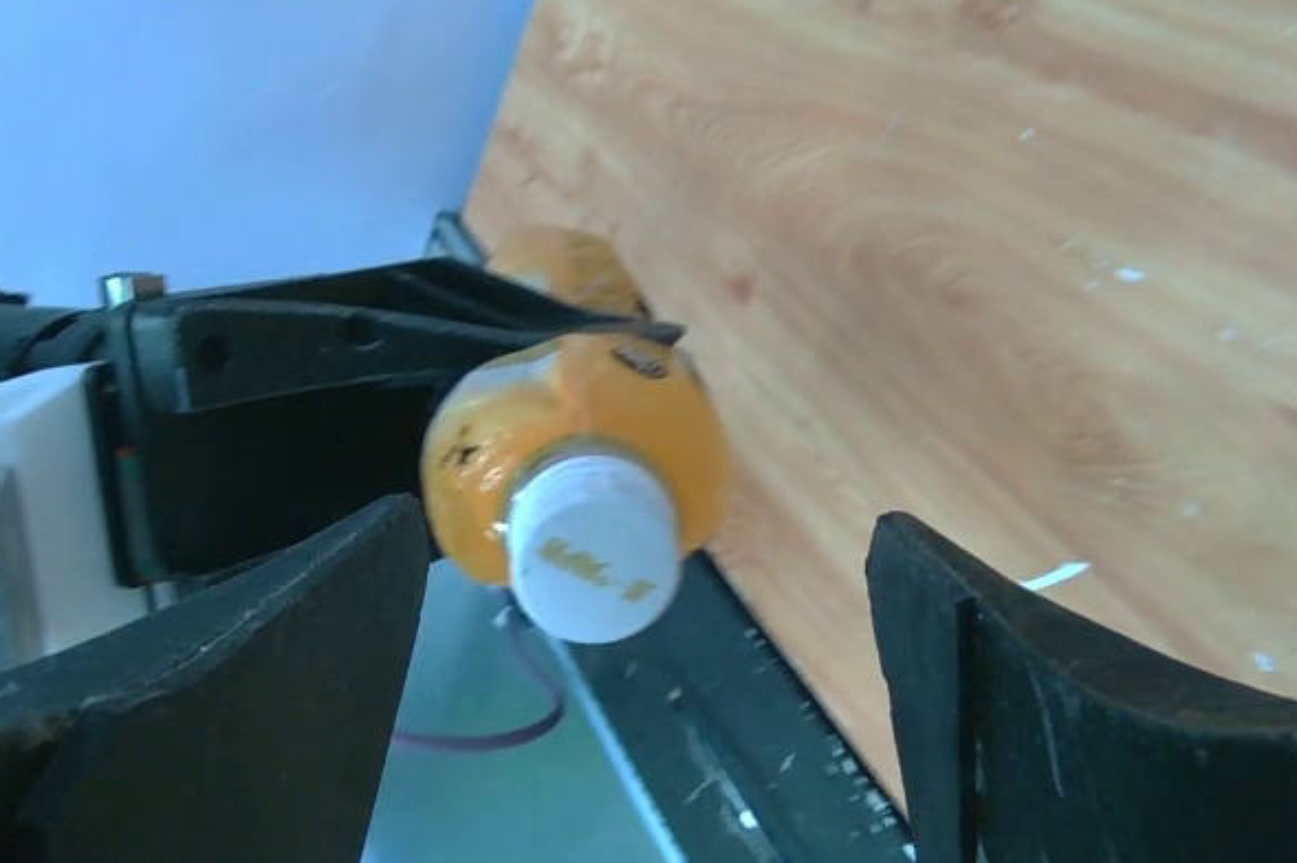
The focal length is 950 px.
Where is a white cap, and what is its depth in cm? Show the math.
Pixel: (591, 509)
Endpoints: (590, 454), (597, 641)
Apparent size = √((597 − 590)² + (641 − 454)²) = 187 px
Actual size ≈ 3.3 cm
Distance = focal length × actual size ÷ apparent size = 950 × 3.3 ÷ 187 = 16.8 cm
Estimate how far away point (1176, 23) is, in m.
0.306
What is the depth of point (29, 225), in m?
0.638
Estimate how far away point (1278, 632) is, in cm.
26.6
